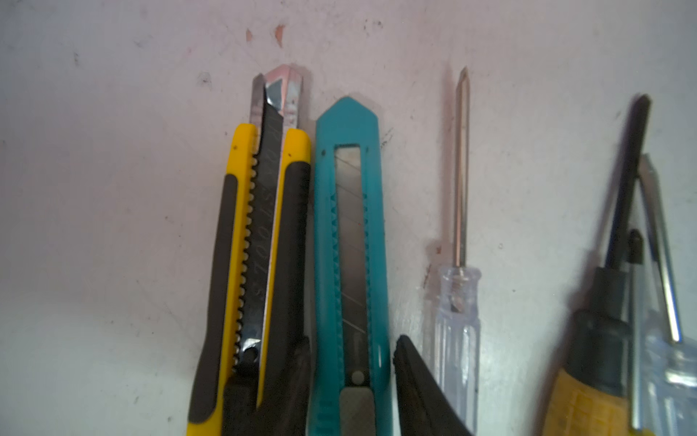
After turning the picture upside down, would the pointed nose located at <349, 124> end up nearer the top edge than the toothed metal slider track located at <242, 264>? no
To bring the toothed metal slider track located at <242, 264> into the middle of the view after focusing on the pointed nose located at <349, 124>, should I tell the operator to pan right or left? left
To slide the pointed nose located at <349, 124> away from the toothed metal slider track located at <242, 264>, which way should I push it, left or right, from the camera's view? right
